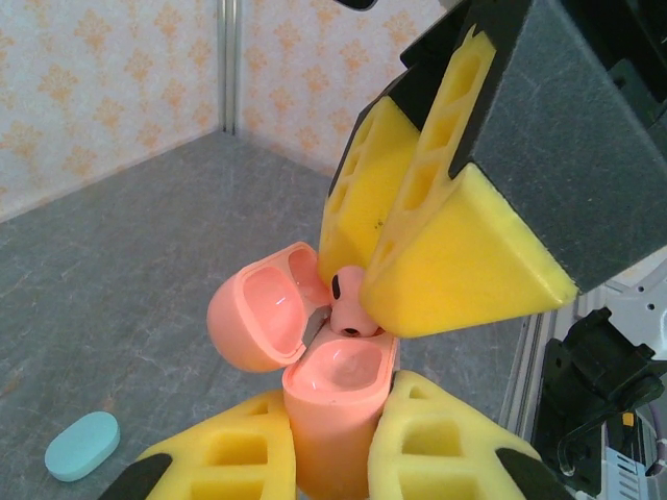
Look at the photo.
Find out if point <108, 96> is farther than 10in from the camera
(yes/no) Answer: yes
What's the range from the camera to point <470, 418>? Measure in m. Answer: 0.07m
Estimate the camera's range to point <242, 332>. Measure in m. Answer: 0.08m
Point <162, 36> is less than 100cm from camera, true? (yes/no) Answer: yes
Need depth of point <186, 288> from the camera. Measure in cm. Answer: 54cm
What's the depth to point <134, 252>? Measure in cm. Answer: 58cm
